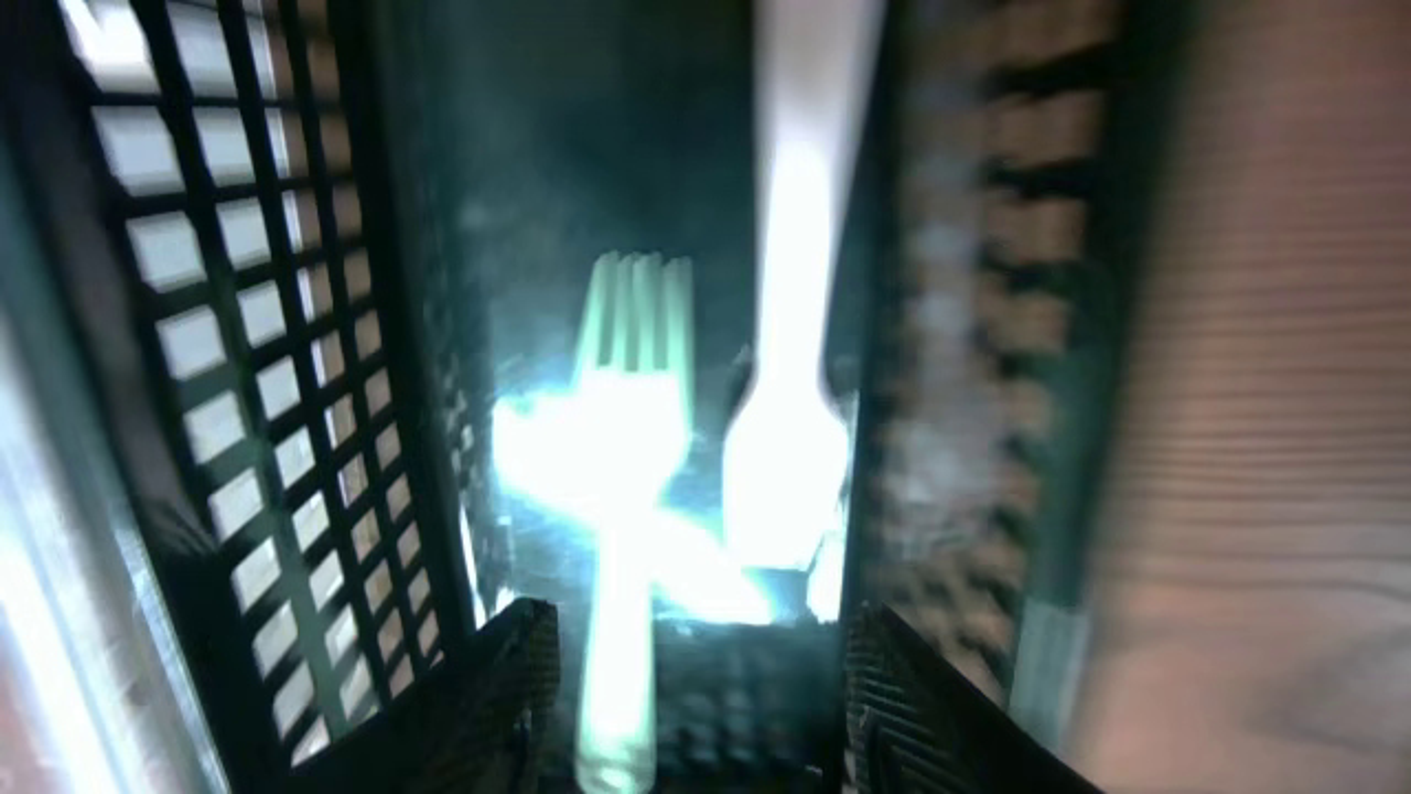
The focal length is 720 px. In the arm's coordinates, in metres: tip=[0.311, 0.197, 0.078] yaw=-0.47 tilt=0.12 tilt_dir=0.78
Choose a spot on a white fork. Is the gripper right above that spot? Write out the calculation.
White fork: pixel (633, 338)
Going straight down, the gripper lands at: (687, 435)
Offset right in the image ≈ -0.012 m
Offset up in the image ≈ 0.025 m
Image right, in the arm's axes = (cos(yaw), sin(yaw)) = (cos(-0.47), sin(-0.47)) = (0.892, -0.453)
Image up, in the arm's axes = (-sin(yaw), cos(yaw)) = (0.453, 0.892)
Move = offset right · image right + offset up · image up = -0.012 · (0.892, -0.453) + 0.025 · (0.453, 0.892) = (0.001, 0.028) m
Target = tip + move = (0.311, 0.197) + (0.001, 0.028) = (0.312, 0.225) m
Length of the move = √(0.001² + 0.028²) = 0.028 m
Lined up (within 0.02 m)? 0.028 ≥ 0.02, so no
